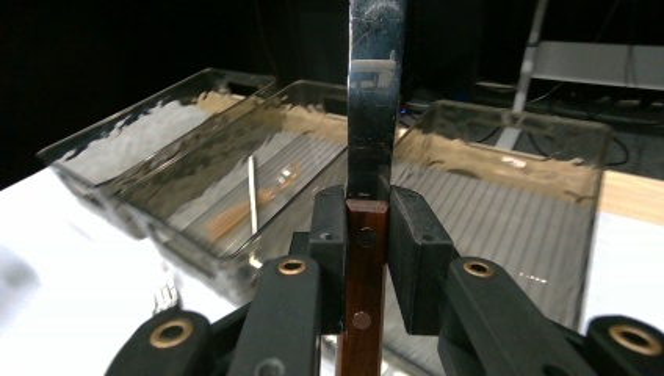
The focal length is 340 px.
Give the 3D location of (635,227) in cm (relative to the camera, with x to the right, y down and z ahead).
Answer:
(26.2, 3.3, 29.1)

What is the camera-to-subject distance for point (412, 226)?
0.079 metres

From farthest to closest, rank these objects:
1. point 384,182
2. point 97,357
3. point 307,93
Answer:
point 307,93 → point 97,357 → point 384,182

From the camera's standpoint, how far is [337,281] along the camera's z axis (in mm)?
73

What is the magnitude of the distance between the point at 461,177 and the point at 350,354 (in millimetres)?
309

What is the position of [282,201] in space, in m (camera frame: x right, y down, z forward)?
(-0.054, 0.013, 0.378)

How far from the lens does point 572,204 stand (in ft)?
1.034

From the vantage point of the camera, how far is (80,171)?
43.0cm

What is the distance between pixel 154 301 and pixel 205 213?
0.110m

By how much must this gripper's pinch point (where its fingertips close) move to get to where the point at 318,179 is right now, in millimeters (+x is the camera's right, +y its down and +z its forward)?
(-19, -17, 170)

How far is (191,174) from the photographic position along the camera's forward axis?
360 mm

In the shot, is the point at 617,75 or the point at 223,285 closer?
the point at 223,285

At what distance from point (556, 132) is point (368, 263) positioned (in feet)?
0.959

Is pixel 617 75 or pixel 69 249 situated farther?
pixel 617 75

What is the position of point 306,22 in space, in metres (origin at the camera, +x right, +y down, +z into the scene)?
(-0.100, -0.671, 1.361)

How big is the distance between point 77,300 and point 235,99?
347 millimetres

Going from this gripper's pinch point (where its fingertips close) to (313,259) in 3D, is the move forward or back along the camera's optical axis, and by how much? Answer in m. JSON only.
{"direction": "back", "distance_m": 0.039}

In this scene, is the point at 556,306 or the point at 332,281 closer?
the point at 332,281

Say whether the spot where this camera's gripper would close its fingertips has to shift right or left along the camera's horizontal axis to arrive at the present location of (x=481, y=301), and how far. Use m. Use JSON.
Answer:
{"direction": "right", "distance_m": 0.018}

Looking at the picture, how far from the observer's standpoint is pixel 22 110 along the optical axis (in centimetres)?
62.6

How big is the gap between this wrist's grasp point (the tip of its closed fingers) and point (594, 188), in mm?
219

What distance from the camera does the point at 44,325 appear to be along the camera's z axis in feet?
0.975

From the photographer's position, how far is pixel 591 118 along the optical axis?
4.919 ft

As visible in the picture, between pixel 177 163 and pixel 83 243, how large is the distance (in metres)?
0.149

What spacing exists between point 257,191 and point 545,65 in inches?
56.70

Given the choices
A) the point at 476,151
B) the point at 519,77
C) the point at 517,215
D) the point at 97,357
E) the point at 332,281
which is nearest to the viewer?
the point at 332,281

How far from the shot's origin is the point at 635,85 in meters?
1.262
